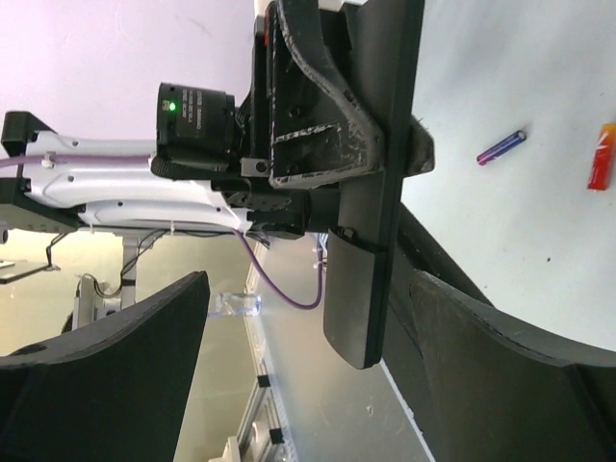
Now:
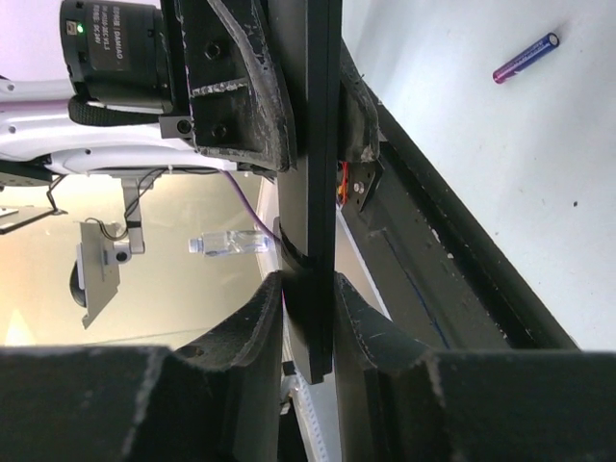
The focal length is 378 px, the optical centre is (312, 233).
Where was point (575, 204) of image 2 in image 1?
[548, 260]
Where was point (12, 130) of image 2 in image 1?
[71, 179]
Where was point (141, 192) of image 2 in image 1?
[141, 251]
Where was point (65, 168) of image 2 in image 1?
[95, 218]
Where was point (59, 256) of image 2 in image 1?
[34, 316]
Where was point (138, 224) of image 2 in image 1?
[132, 283]
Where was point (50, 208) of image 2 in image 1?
[45, 263]
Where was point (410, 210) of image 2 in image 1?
[407, 269]
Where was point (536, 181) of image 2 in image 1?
[516, 242]
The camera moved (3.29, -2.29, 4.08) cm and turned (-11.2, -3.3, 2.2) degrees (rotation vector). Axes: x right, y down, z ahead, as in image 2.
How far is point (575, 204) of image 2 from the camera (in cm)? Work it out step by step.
Match in image 1: (548, 260)
Lens distortion: small
With the camera's turn undone = (548, 260) rotated by (11.2, 3.3, -2.2) degrees = (581, 175)
Parallax in y = 175 - 204 = -29 px
Pixels from centre = 175 - 233 = -58 px
Depth = (focal length · move down - pixels from centre · move ahead) / parallax = (378 · (-2.29) - (-58) · 4.08) / (-29) = (-865.62 - (-236.64)) / (-29) = -628.98 / (-29) = 21.7 cm
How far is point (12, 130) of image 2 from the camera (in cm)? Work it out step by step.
Match in image 1: (71, 179)
Lens distortion: small
With the camera's turn undone = (71, 179) rotated by (11.2, 3.3, -2.2) degrees = (87, 113)
Parallax in x = 87 - 12 = 75 px
Pixels from centre = 87 - 312 = -225 px
Depth = (focal length · move right - pixels from centre · move ahead) / parallax = (378 · 3.29 - (-225) · 4.08) / 75 = (1243.62 - (-918)) / 75 = 2161.62 / 75 = 28.8 cm
